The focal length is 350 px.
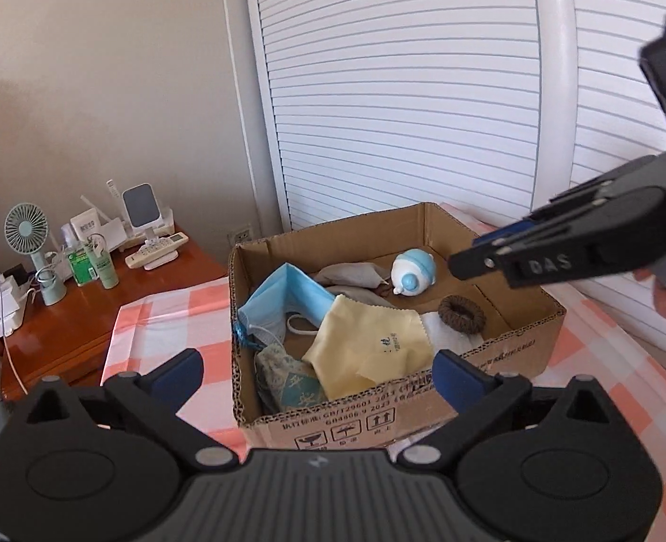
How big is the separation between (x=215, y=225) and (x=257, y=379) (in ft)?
2.670

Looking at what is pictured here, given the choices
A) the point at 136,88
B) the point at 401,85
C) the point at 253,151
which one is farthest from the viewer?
the point at 253,151

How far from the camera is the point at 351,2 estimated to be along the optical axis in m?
0.534

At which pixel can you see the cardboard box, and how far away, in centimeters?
(502,353), 22.7 centimeters

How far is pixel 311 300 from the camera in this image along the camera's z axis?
1.125ft

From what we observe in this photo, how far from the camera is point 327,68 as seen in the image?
2.207 ft

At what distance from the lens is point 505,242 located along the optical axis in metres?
0.171

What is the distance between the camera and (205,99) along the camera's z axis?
82.8cm

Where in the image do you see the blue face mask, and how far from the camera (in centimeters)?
(284,301), 34.3 centimeters

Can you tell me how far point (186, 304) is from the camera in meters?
0.426

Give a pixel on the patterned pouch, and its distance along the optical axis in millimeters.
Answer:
[294, 382], 267 millimeters

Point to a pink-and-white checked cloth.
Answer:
[161,320]

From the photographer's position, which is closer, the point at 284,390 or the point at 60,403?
the point at 60,403

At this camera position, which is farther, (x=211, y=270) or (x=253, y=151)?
(x=253, y=151)

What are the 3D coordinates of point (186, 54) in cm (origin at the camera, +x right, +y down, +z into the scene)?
(-37.8, -56.6, 73.9)

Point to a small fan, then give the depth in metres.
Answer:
[31,239], 0.506 metres

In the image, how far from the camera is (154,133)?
776 mm

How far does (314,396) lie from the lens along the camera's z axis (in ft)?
0.858

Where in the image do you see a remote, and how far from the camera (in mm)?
[159,251], 635 mm

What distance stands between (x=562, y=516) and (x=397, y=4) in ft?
2.164

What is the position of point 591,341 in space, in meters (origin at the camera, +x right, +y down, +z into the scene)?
(0.274, 0.074, 0.295)

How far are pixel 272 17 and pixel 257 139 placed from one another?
0.360 m

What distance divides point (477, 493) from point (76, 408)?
8.8 cm
